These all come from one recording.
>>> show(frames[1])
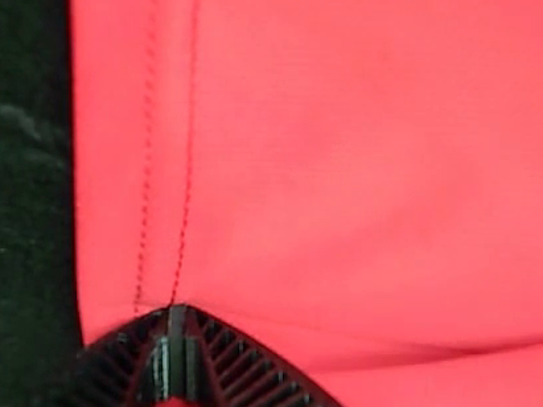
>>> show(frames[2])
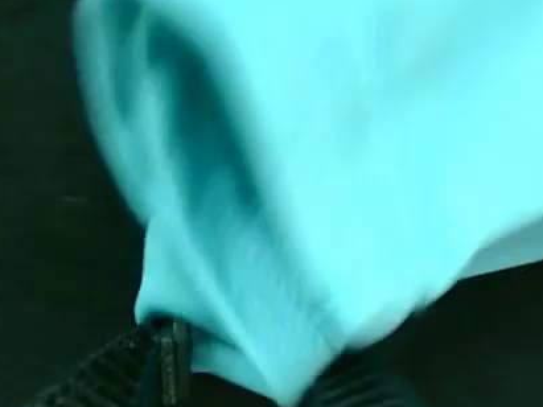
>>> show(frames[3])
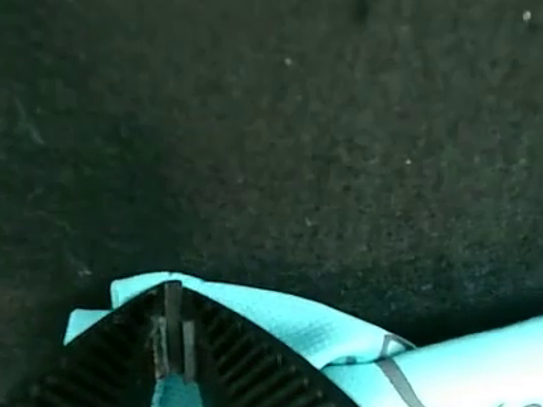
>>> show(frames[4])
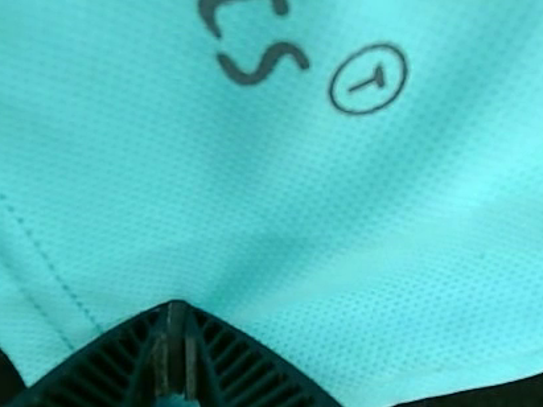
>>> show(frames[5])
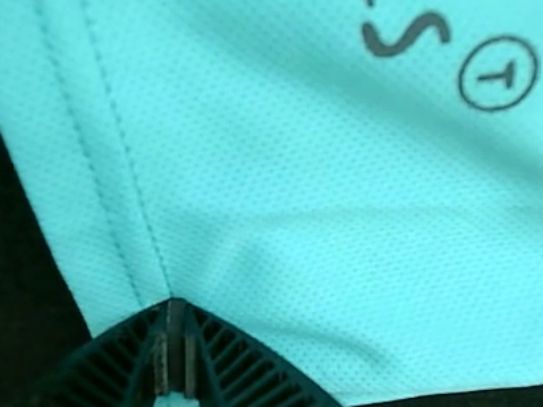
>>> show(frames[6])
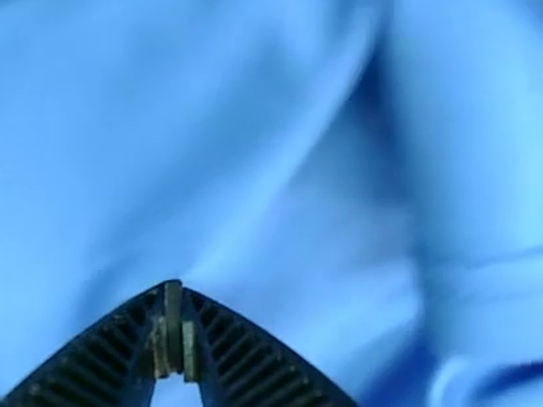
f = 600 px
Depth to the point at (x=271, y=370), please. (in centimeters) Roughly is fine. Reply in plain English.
From the lens, the point at (x=271, y=370) is about 10 cm away.
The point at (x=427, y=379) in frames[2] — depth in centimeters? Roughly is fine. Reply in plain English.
The point at (x=427, y=379) in frames[2] is at a depth of 14 cm.
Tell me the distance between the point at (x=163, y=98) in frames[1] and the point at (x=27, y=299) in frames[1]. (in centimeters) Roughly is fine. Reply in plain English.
Taking depth into account, the point at (x=163, y=98) in frames[1] and the point at (x=27, y=299) in frames[1] are 5 cm apart.
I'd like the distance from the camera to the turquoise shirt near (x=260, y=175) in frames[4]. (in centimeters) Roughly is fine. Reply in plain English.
The turquoise shirt near (x=260, y=175) in frames[4] lies at roughly 11 cm from the camera.
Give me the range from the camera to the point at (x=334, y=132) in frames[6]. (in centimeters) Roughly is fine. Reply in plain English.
The distance from the camera to the point at (x=334, y=132) in frames[6] is 15 cm.
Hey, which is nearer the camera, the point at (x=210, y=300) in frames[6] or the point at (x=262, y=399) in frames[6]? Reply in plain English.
For the point at (x=210, y=300) in frames[6] versus the point at (x=262, y=399) in frames[6], closer to the camera is the point at (x=262, y=399) in frames[6].
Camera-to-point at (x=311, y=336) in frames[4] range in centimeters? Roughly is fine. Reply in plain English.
The camera depth at the point at (x=311, y=336) in frames[4] is 13 cm.
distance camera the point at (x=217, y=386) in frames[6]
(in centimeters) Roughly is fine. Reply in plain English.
Along the camera's viewing axis, the point at (x=217, y=386) in frames[6] is 10 cm out.
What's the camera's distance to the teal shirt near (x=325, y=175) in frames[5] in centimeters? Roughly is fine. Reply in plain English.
The teal shirt near (x=325, y=175) in frames[5] lies at roughly 12 cm from the camera.
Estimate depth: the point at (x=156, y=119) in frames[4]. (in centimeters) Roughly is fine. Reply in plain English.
The camera sees the point at (x=156, y=119) in frames[4] at a depth of 11 cm.
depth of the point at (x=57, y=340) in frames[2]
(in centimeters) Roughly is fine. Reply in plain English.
The camera depth at the point at (x=57, y=340) in frames[2] is 15 cm.
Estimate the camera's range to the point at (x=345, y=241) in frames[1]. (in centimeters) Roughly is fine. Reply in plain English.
Relative to the camera, the point at (x=345, y=241) in frames[1] sits at a depth of 13 cm.
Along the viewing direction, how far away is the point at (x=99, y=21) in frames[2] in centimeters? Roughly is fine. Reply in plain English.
The point at (x=99, y=21) in frames[2] appears at a camera distance of 13 cm.
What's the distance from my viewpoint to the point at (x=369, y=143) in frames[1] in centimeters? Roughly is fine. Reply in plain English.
The camera is separated from the point at (x=369, y=143) in frames[1] by 12 cm.
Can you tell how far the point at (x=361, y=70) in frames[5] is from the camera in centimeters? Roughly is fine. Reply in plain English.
Looking through the camera, the point at (x=361, y=70) in frames[5] is about 11 cm away.
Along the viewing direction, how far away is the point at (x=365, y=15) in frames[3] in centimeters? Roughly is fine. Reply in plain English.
The camera depth at the point at (x=365, y=15) in frames[3] is 12 cm.
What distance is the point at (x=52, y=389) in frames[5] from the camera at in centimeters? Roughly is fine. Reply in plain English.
The camera depth at the point at (x=52, y=389) in frames[5] is 9 cm.
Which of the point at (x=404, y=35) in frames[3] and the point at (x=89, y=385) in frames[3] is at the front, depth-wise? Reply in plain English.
Comparing how far the point at (x=404, y=35) in frames[3] and the point at (x=89, y=385) in frames[3] are from the camera, the nearer is the point at (x=89, y=385) in frames[3].
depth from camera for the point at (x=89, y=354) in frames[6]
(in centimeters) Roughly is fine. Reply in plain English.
The point at (x=89, y=354) in frames[6] sits 10 cm from the camera.
